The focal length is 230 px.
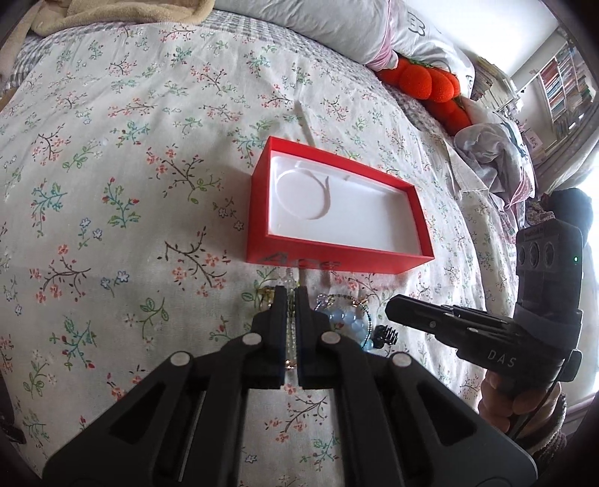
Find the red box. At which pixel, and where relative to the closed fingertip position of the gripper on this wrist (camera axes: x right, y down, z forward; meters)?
[338,259], offset (0.040, -0.016, 0.051)

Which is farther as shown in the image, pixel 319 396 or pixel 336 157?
pixel 336 157

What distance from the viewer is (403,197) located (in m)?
0.241

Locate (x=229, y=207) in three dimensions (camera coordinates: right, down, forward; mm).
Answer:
(-52, -25, 196)

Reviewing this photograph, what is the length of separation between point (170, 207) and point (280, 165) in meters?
0.099

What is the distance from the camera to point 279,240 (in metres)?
0.145

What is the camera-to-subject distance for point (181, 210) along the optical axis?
17.3 cm

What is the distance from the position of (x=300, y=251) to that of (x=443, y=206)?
0.382 meters

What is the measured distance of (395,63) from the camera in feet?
1.799

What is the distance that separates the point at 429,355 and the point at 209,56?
52.8 cm

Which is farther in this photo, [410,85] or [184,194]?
[410,85]

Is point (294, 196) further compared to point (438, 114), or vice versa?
point (438, 114)

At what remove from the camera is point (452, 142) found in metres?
0.600

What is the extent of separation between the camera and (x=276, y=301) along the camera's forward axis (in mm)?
104

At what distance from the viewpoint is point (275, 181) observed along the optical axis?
0.606 feet

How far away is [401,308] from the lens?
14.8cm

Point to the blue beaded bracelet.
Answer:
(346, 322)

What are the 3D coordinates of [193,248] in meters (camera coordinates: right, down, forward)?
(-0.074, 0.010, 0.167)

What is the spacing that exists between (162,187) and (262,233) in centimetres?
10.3

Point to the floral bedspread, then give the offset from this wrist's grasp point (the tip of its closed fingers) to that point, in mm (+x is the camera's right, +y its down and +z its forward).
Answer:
[112, 180], offset (-153, -83, 22)
